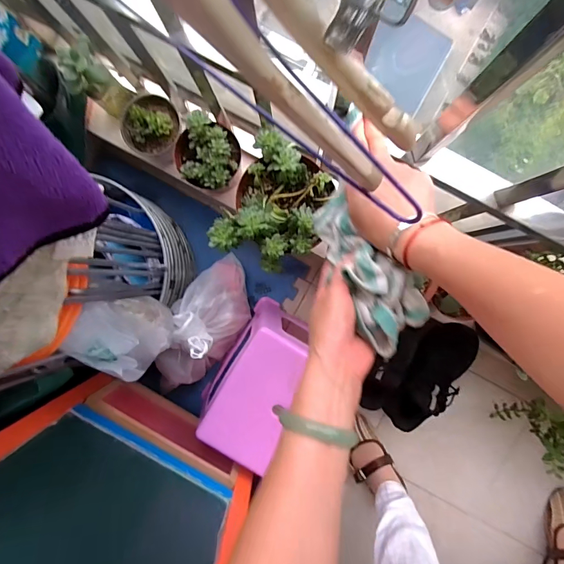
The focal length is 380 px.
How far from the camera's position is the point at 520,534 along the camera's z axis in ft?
2.914

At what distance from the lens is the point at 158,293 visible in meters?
0.702

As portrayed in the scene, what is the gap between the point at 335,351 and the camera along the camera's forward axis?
0.329m

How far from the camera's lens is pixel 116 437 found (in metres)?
0.615

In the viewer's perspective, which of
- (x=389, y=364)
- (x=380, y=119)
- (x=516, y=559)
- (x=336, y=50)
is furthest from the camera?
(x=516, y=559)

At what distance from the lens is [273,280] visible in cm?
89.5

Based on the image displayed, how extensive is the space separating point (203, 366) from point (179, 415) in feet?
0.351

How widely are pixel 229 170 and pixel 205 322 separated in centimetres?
28.5

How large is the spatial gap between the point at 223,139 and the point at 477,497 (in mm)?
960

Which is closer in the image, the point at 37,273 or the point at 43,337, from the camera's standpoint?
the point at 37,273

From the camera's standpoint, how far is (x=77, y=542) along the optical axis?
19.99 inches

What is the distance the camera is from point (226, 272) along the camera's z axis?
2.672 ft

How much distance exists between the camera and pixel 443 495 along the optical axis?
0.887 metres

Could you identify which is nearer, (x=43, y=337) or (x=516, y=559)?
(x=43, y=337)

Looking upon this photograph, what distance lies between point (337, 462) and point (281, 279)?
0.619 meters

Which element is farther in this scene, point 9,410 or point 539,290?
point 9,410

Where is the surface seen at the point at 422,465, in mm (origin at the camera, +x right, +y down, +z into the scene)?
(326, 429, 886)

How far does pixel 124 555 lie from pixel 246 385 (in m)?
0.293

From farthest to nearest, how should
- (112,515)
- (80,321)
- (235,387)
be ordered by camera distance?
(235,387)
(112,515)
(80,321)

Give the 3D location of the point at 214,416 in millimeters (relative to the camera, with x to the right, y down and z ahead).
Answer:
(-122, 242, 682)

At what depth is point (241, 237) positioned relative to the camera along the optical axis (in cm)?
59.3

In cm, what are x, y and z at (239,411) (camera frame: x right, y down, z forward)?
(-7.5, 22.7, 66.8)

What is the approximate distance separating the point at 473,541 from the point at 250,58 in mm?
1102
